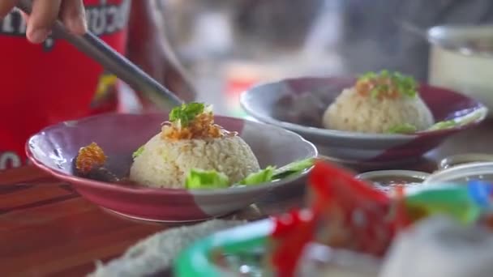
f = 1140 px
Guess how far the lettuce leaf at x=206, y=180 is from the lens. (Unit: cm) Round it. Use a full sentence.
The camera sees the lettuce leaf at x=206, y=180 at a depth of 86cm.

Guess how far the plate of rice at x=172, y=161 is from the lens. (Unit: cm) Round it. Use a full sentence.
The camera sees the plate of rice at x=172, y=161 at a depth of 90cm.

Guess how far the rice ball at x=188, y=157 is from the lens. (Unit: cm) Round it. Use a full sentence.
The camera sees the rice ball at x=188, y=157 at a depth of 90cm.

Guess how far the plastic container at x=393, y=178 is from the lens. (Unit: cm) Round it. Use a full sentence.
The camera sees the plastic container at x=393, y=178 at a depth of 95cm.

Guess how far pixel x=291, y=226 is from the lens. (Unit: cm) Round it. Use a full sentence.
The camera sees pixel x=291, y=226 at a depth of 64cm.

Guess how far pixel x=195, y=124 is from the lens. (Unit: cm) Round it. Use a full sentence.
The camera sees pixel x=195, y=124 at a depth of 92cm.

